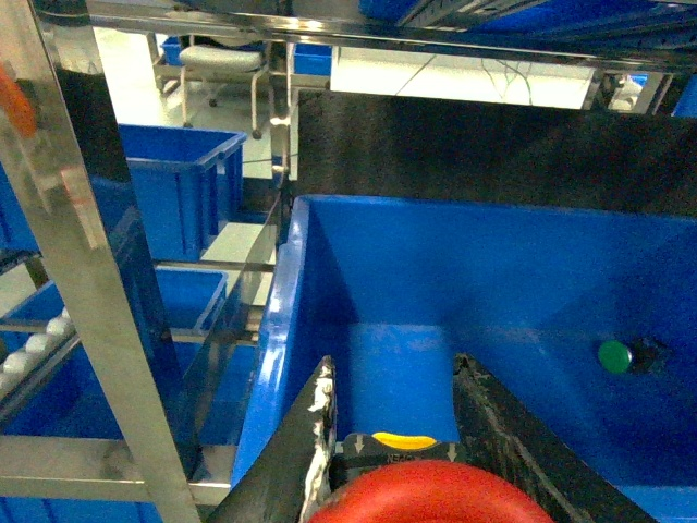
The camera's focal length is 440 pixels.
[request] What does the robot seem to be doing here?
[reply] Picking items from a blue bin
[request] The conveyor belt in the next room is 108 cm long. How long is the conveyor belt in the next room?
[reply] The conveyor belt in the next room is 108 cm long.
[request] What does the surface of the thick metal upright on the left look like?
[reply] It is shiny and reflective, with some scuffs and smudges.
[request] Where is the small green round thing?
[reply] Inside the large blue bin, on the right
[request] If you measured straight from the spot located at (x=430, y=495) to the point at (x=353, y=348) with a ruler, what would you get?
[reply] 458 millimetres
